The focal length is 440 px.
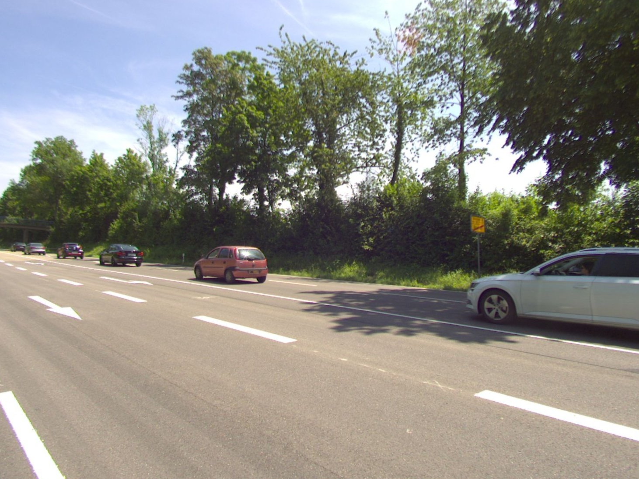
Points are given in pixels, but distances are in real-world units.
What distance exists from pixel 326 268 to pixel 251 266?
38.3ft

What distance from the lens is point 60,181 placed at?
77.7m

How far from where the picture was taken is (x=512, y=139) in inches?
598

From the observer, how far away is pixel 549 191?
17980mm

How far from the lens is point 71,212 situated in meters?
74.5

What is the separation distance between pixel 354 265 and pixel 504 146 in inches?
466

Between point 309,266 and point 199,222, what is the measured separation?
17.0m

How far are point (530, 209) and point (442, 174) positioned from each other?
4425 millimetres

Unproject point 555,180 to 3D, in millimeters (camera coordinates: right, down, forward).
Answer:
(9509, -2331, 17862)

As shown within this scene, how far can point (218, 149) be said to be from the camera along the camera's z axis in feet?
117

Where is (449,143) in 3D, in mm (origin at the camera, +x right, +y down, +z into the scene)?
(6879, -4977, 23297)

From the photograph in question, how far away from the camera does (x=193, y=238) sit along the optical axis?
41.6m

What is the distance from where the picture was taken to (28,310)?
956 cm

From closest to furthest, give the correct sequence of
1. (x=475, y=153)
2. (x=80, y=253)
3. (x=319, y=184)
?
(x=475, y=153) < (x=319, y=184) < (x=80, y=253)

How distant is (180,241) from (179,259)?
12.3 ft

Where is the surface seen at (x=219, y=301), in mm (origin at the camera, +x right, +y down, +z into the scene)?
(-2609, 1576, 11342)

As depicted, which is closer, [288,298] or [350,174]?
[288,298]

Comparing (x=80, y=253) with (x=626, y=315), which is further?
(x=80, y=253)

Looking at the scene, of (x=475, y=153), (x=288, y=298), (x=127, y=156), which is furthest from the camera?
(x=127, y=156)

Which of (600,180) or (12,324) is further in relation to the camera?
(600,180)

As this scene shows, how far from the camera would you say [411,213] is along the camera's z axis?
27.8m

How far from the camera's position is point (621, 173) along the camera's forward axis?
16.8 meters

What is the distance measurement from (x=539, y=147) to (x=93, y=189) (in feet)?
213
